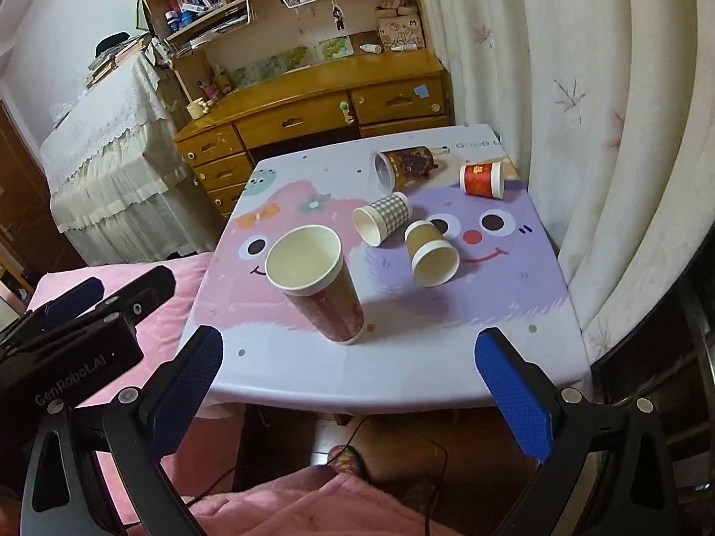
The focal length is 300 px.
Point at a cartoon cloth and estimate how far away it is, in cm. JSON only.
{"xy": [411, 372], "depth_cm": 43.1}
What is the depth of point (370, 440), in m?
0.96
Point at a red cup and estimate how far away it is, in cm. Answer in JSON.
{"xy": [482, 179], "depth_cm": 61.2}
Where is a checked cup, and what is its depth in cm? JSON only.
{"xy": [382, 217], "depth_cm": 58.7}
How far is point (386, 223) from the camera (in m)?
0.59
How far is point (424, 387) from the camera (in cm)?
40.9
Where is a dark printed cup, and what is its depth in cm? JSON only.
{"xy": [403, 168], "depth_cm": 68.8}
